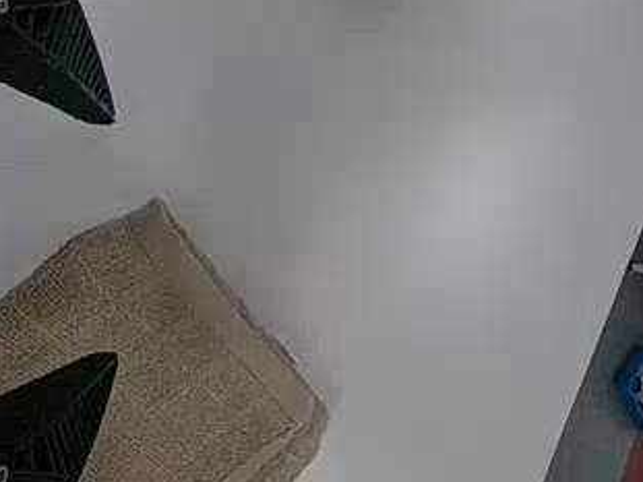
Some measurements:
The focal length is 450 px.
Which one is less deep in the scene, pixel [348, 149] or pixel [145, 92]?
pixel [145, 92]

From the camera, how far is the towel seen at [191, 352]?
9.3 in

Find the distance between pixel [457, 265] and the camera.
13.8 in

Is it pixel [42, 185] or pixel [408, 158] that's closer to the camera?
pixel [42, 185]

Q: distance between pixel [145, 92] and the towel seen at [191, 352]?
5.9 in

